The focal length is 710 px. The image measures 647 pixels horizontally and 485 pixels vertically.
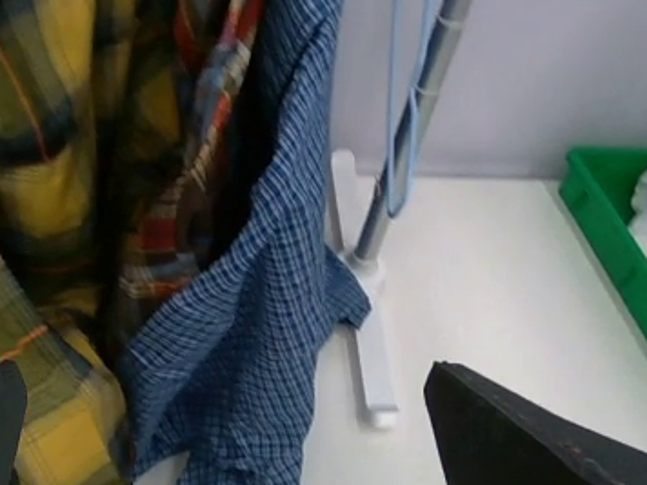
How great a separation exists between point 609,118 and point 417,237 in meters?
0.317

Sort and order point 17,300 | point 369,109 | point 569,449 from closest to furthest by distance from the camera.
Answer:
point 569,449
point 17,300
point 369,109

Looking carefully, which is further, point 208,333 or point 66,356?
point 208,333

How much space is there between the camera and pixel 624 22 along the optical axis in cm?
84.9

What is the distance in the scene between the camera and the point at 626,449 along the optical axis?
101 millimetres

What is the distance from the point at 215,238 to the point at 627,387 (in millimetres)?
556

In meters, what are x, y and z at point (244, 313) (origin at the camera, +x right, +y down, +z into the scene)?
(-0.050, 0.044, 0.439)

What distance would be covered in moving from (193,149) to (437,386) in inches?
9.15

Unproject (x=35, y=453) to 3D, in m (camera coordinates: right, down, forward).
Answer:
(-0.147, 0.107, 0.340)

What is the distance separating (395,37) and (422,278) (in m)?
0.261

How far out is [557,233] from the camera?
911 millimetres

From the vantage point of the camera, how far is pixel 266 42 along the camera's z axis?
41.0cm

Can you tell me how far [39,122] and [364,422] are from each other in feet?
1.345

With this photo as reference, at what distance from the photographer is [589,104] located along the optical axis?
934mm

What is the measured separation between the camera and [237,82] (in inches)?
14.31

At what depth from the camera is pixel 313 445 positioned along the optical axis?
0.629 meters

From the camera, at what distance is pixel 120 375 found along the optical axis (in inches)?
17.63

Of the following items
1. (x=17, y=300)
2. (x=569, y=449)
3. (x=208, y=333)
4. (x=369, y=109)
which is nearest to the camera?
(x=569, y=449)

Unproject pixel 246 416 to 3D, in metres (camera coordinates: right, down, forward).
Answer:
(-0.053, 0.118, 0.470)

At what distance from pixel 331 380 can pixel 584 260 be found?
0.381 meters

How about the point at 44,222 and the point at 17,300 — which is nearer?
the point at 17,300

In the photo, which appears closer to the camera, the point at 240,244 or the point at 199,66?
the point at 240,244

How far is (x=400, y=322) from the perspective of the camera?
752 mm
